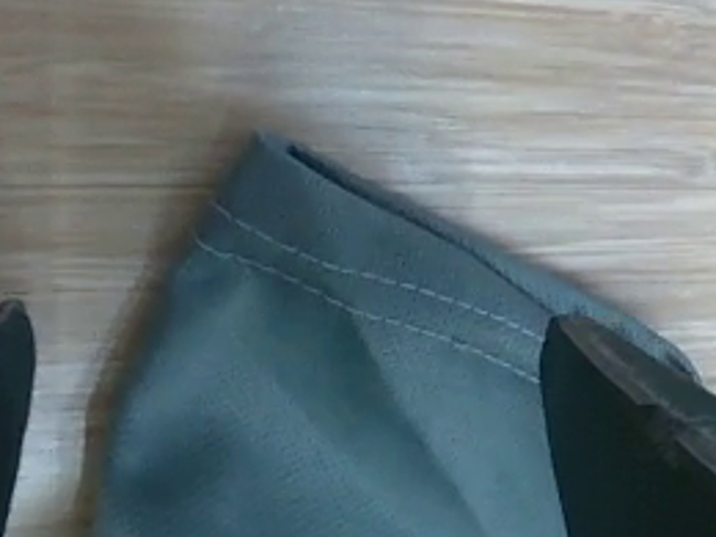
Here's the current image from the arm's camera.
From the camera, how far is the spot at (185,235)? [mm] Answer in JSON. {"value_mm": 160}
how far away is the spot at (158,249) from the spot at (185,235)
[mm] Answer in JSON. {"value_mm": 5}
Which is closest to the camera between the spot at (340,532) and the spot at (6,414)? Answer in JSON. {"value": "spot at (6,414)"}
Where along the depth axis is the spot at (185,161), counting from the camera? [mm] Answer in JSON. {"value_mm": 156}
